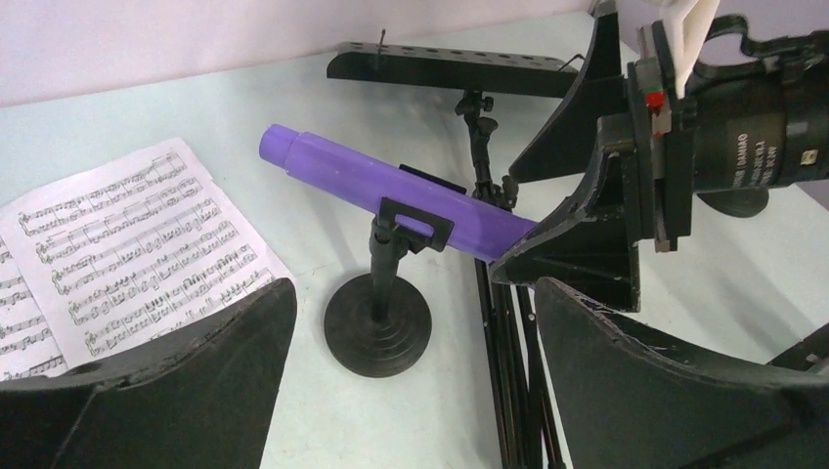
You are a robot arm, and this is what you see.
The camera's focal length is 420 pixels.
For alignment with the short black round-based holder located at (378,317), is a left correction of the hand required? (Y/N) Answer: Y
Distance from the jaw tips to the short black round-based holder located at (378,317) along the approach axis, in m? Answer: About 0.124 m
